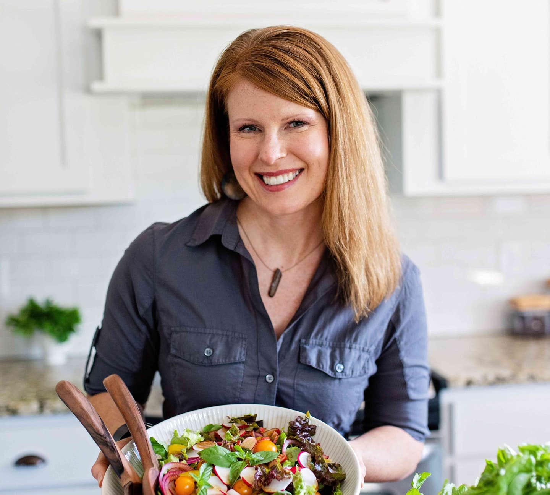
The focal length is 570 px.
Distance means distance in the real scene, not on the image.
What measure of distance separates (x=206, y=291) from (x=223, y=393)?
0.20 meters

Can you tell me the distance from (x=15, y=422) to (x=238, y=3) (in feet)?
4.80

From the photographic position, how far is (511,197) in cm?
240

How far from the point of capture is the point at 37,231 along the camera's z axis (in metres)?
2.22

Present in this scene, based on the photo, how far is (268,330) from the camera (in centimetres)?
109

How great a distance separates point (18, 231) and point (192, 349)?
142 centimetres

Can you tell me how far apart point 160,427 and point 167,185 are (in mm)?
1495

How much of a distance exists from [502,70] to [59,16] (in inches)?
57.9

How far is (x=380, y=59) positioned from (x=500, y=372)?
1084 mm

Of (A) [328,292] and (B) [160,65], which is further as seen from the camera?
(B) [160,65]

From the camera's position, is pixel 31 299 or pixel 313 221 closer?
pixel 313 221

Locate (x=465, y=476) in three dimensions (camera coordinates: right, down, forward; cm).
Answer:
(62, 75, 187)

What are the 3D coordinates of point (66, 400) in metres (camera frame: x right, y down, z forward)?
(-0.26, 0.19, 0.71)

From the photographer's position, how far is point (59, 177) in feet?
6.01

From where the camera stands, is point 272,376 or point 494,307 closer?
point 272,376

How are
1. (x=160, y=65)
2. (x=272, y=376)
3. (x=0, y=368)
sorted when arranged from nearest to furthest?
(x=272, y=376), (x=160, y=65), (x=0, y=368)

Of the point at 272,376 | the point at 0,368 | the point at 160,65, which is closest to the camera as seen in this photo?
the point at 272,376

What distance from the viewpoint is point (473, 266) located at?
2420 mm

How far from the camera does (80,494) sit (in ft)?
5.80

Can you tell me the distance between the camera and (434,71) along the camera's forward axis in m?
1.86

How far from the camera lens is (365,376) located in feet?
3.74

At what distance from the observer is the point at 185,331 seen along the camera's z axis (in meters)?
1.11

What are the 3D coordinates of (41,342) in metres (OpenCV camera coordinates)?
(-0.88, 0.36, 2.15)
